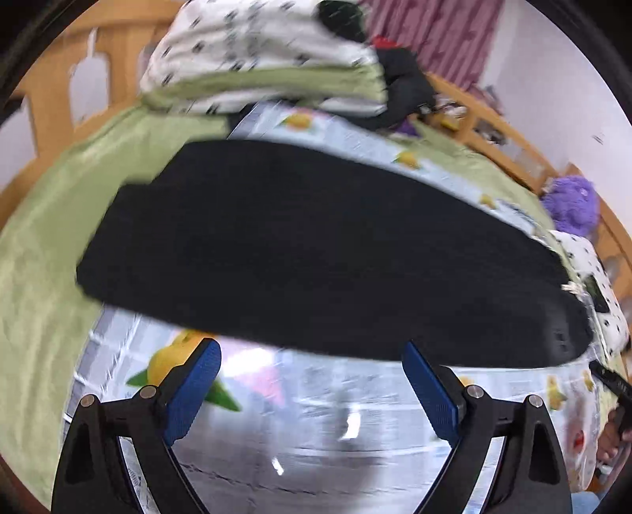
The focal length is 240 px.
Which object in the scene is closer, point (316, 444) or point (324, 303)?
point (316, 444)

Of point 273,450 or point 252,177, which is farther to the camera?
point 252,177

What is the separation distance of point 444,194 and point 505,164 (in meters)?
0.963

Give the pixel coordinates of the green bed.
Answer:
(51,221)

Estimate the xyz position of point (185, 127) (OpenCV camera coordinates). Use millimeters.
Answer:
(-268, -307, 391)

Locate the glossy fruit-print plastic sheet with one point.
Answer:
(316, 435)

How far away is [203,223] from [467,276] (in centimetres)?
30.9

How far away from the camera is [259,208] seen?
251mm

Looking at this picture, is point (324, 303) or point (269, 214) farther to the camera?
point (269, 214)

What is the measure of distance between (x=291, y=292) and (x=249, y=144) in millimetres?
259

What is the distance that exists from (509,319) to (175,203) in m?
0.419

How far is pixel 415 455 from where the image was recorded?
0.142m

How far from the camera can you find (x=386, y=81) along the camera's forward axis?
512 mm

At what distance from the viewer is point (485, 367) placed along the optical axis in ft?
0.681

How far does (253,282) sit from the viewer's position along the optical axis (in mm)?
196

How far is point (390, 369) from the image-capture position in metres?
0.189

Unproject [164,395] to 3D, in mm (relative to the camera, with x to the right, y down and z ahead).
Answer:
(-52, 42, 65)

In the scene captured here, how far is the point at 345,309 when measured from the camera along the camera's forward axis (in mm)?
205

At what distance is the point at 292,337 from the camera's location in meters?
0.184
